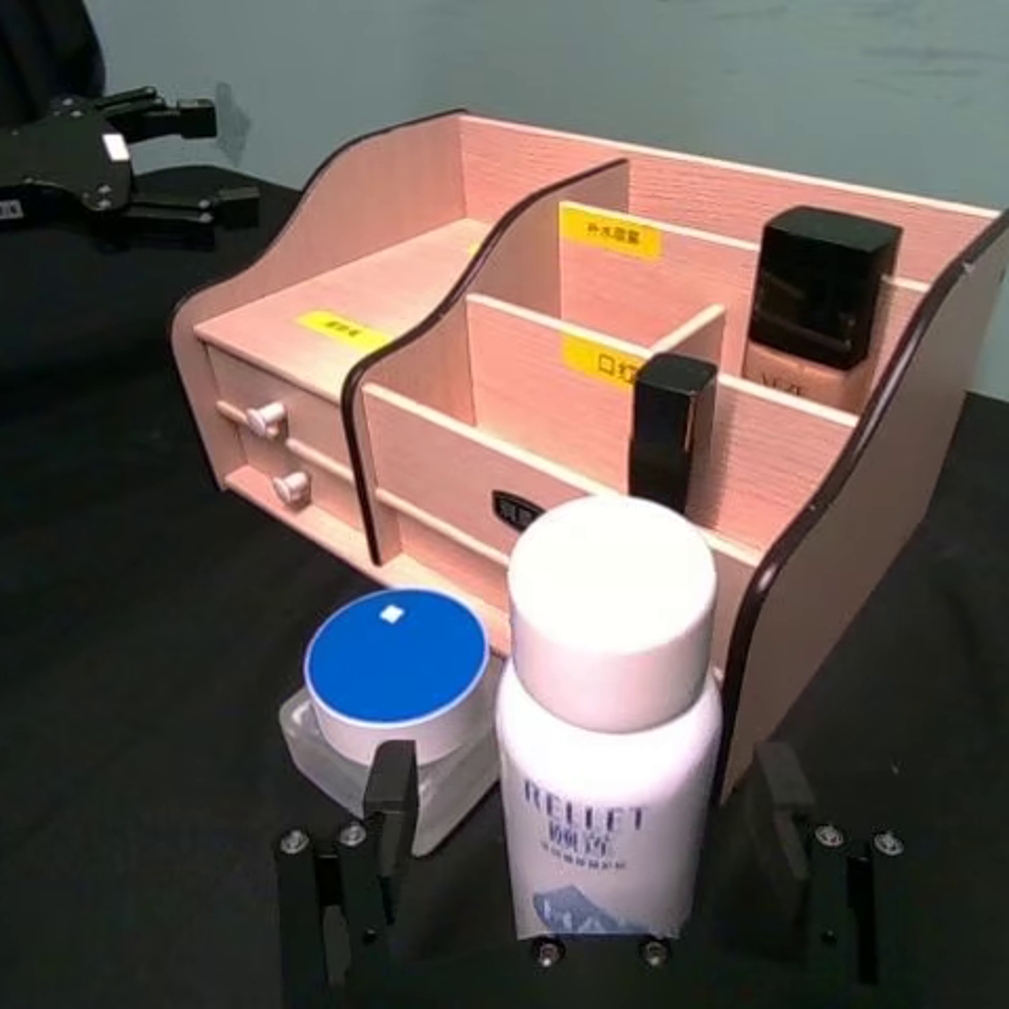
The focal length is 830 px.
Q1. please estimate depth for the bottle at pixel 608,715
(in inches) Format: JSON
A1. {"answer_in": 5.5}

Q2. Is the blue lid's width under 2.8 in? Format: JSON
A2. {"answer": true}

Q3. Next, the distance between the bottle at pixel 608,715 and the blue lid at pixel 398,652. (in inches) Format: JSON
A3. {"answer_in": 4.6}

